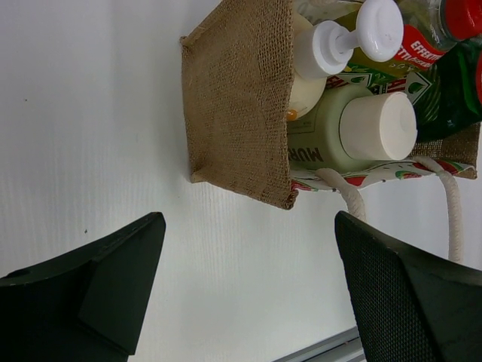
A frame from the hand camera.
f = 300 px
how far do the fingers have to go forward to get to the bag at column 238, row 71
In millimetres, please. 100
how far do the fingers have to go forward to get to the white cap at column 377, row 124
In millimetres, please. 71
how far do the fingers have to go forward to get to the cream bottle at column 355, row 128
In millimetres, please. 79
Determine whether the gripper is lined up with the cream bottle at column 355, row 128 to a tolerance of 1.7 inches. No
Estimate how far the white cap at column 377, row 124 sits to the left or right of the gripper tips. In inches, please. right 3.4
